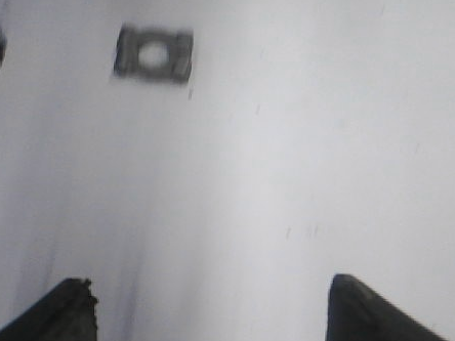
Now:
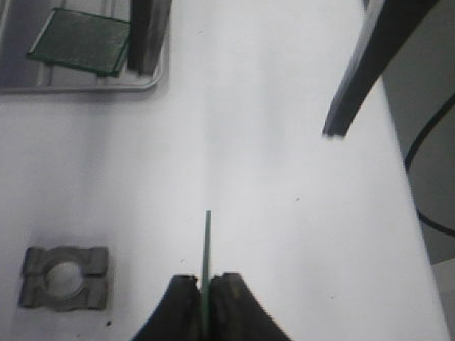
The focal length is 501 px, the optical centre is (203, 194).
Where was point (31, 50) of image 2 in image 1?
out of view
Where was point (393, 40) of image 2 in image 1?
moved
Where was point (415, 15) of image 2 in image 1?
moved
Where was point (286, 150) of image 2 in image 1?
out of view
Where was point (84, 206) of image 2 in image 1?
out of view
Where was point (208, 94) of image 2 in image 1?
out of view
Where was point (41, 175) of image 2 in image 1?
out of view
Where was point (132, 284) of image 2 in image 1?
[213, 66]
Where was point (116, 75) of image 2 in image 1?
out of view
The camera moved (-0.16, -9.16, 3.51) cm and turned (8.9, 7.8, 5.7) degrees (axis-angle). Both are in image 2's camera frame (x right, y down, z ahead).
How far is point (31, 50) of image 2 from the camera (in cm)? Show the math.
Same point in image 1: out of view, so can't triangulate
Depth by eye: about 42.1 cm
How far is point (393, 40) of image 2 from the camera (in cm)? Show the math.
Same point in image 1: it moved, so can't triangulate
Depth by eye: about 17.5 cm
